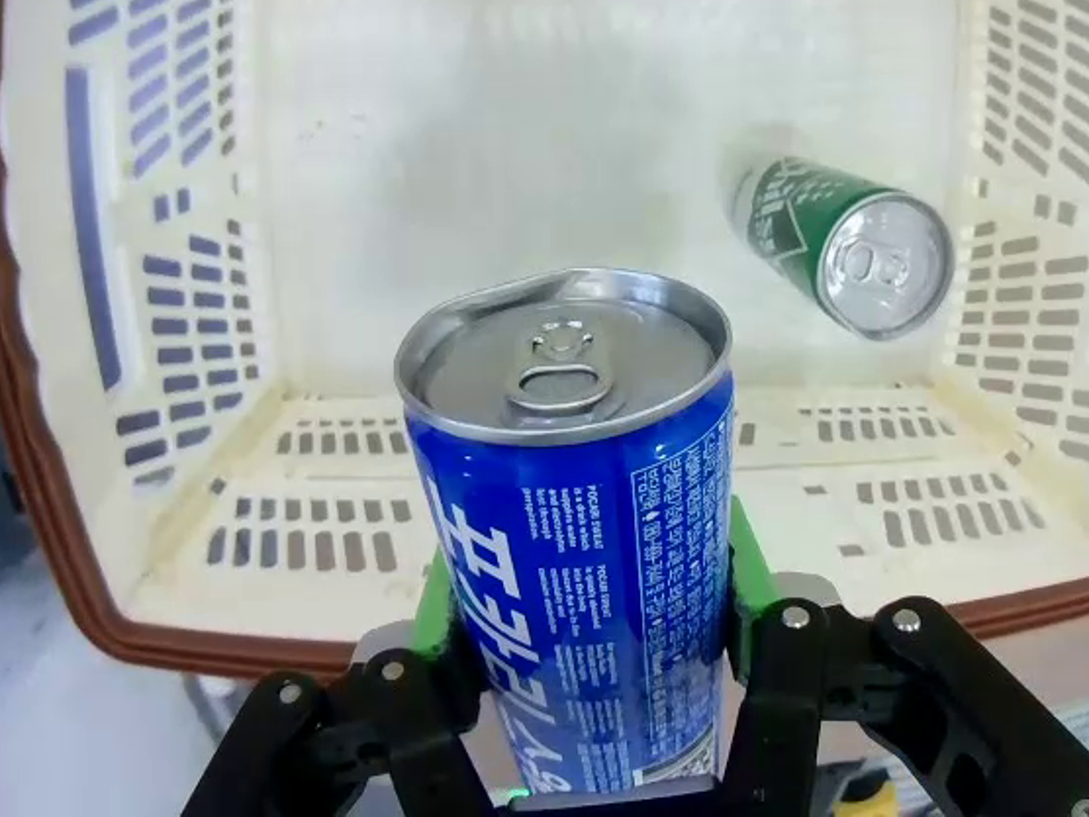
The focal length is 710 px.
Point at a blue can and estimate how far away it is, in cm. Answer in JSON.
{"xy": [568, 545], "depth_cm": 9.7}
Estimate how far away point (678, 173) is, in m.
0.339
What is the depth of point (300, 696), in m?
0.095
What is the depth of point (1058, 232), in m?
0.262
